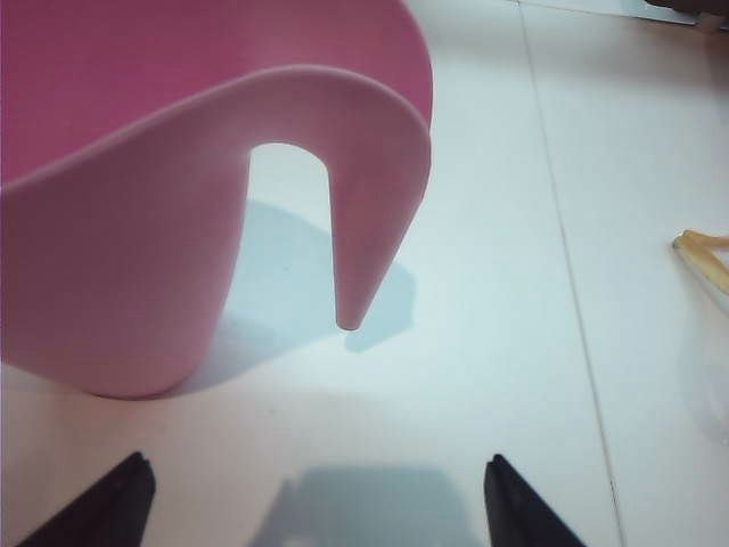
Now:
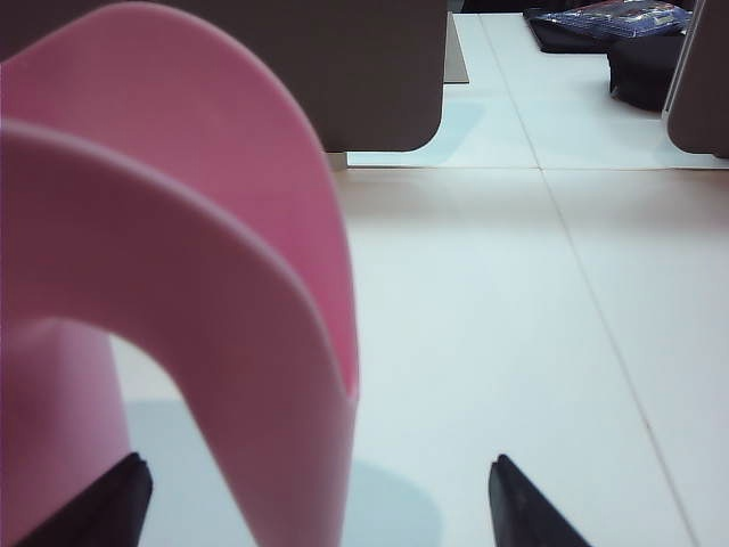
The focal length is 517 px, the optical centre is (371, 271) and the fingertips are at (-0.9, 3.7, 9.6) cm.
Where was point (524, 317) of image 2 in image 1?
[487, 147]
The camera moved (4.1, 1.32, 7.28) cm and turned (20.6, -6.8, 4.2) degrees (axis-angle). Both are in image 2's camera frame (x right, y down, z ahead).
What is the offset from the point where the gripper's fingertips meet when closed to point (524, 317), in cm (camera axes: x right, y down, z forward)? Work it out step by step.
In image 1: (487, 147)
Lens distortion: small
Corrected for the turn = (487, 147) rotated by (-20.6, 6.8, -4.2) degrees = (548, 324)
Disparity in x = 548 - 524 = 24 px
Pixels from centre = 548 - 371 = 177 px
Depth = (focal length · move right - pixels from centre · move ahead) / disparity = (517 · 4.1 - 177 · 7.28) / 24 = (2119.7 - 1288.56) / 24 = 831.14 / 24 = 34.6 cm
Right of the camera = (x - centre x) · depth / focal length = (524 - 371) · 34.6 / 517 = 10.2 cm
Down from the camera = (y - centre y) · depth / focal length = (317 - 271) · 34.6 / 517 = 3.1 cm
From the fingertips = (right, down, depth) - fingertips = (10.2, 3.1, 34.6) - (-0.9, 3.7, 9.6) = (11.1, -0.6, 25.0) cm
Between the fingers? no
